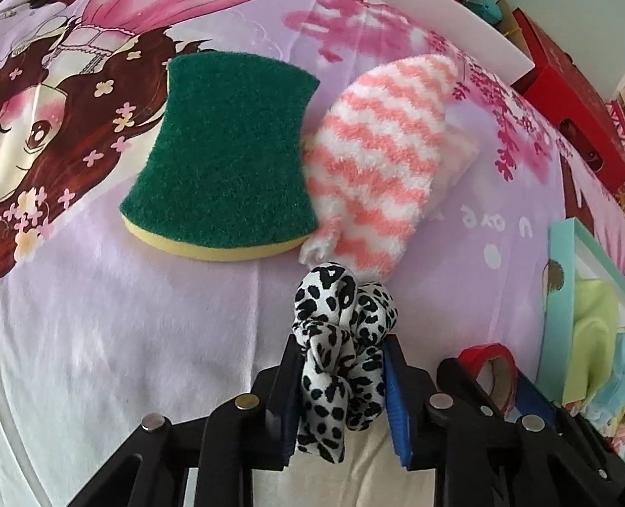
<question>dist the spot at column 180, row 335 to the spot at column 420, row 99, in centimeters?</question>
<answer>~15.9 cm.</answer>
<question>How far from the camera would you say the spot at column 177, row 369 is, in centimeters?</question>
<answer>~11.5 cm.</answer>
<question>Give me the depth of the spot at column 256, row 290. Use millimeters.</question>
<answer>~135 mm.</answer>
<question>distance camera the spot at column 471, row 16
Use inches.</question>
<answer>~9.6 in.</answer>
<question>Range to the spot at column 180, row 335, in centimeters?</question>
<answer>~11.9 cm.</answer>
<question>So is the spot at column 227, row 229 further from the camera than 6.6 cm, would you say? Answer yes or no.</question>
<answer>Yes.</answer>
